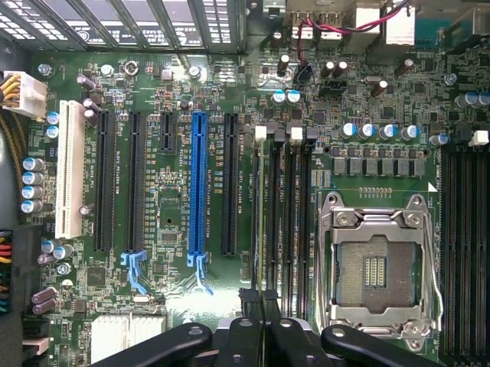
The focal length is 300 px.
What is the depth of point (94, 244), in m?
0.190
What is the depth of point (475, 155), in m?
0.196
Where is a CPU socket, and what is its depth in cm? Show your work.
Position in the image: (377, 267)
Edge pixels: (316, 269), (436, 274)
Size in the image = sqrt((436 - 316)**2 + (274 - 269)**2) = 120 px
Real size ~ 7.8 cm
Depth = focal length * real size / size in the image = 300 * 7.8 / 120 = 19.5 cm
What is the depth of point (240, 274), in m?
0.198
